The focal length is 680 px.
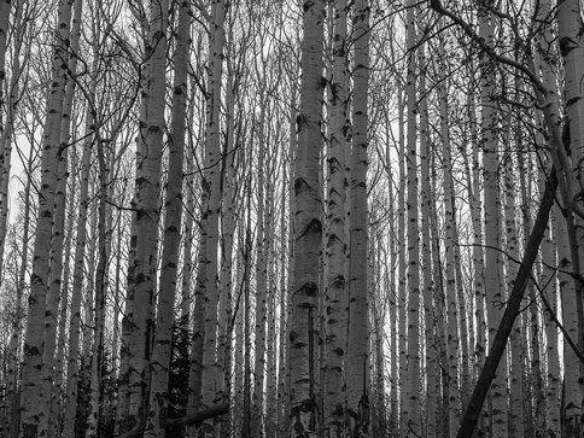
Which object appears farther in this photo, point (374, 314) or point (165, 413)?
point (374, 314)

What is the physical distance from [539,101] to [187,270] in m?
12.0

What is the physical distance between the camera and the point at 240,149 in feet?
55.2

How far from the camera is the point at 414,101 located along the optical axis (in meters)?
13.0

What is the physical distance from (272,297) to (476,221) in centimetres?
812

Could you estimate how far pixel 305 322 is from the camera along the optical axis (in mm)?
5630

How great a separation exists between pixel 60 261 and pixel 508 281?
27.4ft

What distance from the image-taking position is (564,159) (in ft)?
15.2

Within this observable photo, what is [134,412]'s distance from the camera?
22.2 ft

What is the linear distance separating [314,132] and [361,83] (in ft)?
13.1

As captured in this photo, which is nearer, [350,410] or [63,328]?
[350,410]

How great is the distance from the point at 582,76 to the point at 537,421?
13.8 meters

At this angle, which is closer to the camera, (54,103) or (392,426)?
(54,103)

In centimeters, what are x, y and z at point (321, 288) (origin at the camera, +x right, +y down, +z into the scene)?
(97, 230, 2235)

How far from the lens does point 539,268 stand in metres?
24.4

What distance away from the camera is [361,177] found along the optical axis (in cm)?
931

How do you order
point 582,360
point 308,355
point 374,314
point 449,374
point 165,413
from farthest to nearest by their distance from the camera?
point 374,314, point 449,374, point 165,413, point 308,355, point 582,360

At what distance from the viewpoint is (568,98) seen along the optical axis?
4974 millimetres

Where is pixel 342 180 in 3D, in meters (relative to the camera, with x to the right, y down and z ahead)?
(0.66, -0.50, 9.00)

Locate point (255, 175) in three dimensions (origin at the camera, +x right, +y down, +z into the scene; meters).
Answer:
(-1.23, -1.45, 23.04)

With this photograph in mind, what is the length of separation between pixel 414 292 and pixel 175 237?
6338 millimetres

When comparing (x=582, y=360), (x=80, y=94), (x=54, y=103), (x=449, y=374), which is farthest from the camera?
(x=80, y=94)

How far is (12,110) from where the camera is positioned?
13786 millimetres
